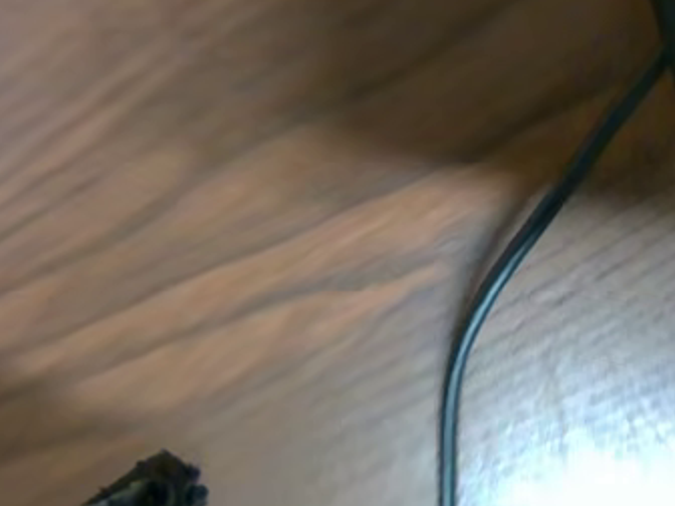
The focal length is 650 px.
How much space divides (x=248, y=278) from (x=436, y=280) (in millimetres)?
51

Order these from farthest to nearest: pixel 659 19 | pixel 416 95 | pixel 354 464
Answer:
1. pixel 354 464
2. pixel 416 95
3. pixel 659 19

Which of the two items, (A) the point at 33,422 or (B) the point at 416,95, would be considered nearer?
(B) the point at 416,95

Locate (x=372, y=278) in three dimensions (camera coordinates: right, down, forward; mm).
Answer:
(9, 6, 166)

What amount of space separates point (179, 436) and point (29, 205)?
0.255 ft

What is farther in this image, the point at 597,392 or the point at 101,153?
the point at 101,153

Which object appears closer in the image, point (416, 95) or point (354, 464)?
point (416, 95)

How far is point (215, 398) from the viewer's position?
0.186 m

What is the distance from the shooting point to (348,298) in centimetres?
16.9

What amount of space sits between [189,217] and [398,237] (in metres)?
0.057

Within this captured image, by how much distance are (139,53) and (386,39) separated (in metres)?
0.066

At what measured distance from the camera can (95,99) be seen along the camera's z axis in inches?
7.25

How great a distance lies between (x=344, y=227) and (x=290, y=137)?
2.6 centimetres

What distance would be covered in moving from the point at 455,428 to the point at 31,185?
0.135 meters

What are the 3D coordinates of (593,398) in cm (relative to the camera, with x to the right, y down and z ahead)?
(6.3, 3.6, 15.2)

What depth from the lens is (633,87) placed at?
0.454 feet

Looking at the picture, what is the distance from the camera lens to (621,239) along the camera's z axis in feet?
0.473

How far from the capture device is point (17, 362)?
0.206 m

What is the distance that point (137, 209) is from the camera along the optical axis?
0.185 metres

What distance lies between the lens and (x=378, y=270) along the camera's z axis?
6.50 inches

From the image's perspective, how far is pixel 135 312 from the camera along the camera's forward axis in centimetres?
19.0

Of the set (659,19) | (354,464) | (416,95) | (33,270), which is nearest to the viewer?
(659,19)

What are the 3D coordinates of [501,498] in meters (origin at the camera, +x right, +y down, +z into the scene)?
(0.042, 0.064, 0.163)
